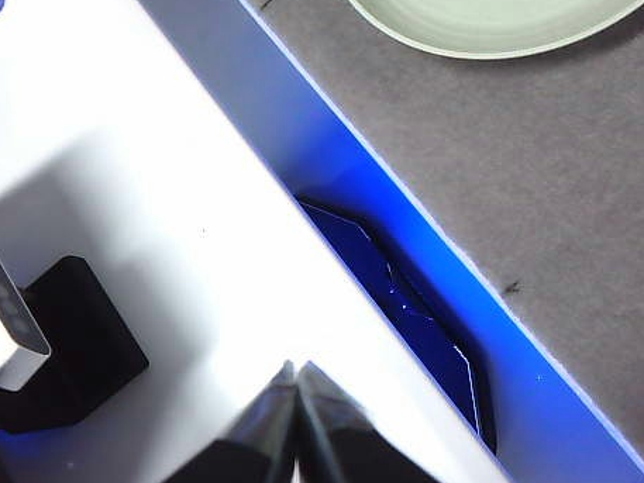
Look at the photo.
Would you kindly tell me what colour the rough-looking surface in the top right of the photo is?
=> The surface is a brownish grey.
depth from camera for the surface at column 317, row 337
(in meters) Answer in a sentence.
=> From where the picture was taken, the surface at column 317, row 337 is about 0.342 m away.
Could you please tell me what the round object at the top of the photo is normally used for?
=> It looks like a plate or shallow dish, which is normally used for serving food.
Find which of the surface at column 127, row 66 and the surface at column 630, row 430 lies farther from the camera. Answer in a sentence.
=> Of the two, the surface at column 127, row 66 and the surface at column 630, row 430, the farther is the surface at column 127, row 66.
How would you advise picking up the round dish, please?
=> Grip it gently by the rim.
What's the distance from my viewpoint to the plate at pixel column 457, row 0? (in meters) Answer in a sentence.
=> The camera sees the plate at pixel column 457, row 0 at a depth of 0.349 m.
